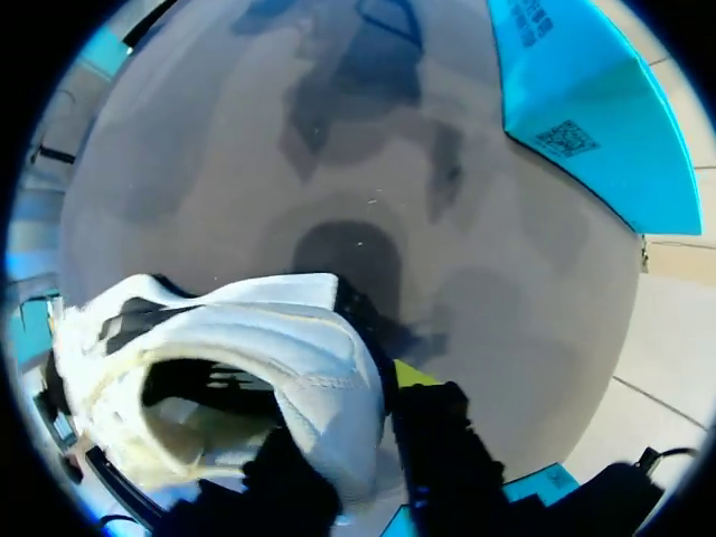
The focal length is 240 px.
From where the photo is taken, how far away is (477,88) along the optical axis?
0.466 ft

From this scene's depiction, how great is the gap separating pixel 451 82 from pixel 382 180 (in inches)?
4.57

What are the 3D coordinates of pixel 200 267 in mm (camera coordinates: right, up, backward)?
(-128, 5, -140)

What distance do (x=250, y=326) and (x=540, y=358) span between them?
0.236 meters

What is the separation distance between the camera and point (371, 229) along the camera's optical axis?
0.487 feet

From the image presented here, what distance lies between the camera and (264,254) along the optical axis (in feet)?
0.472

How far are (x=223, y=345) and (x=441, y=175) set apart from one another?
0.524 ft

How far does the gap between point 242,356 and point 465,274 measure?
144 millimetres

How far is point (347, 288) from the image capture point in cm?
15.1

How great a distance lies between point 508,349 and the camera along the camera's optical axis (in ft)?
0.551

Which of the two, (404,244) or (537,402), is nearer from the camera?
(404,244)

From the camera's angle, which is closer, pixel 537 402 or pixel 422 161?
pixel 422 161

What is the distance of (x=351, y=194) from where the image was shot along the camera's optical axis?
0.475 feet

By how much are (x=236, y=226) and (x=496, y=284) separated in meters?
0.191

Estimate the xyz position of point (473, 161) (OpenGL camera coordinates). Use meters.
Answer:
(0.074, 0.084, -0.149)

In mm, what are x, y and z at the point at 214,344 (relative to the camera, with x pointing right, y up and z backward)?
(-62, -27, -73)

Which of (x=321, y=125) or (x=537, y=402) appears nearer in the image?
(x=321, y=125)

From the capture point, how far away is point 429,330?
0.522 ft

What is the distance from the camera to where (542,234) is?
0.526 ft

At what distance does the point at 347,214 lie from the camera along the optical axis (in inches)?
5.75

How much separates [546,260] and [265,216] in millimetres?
222
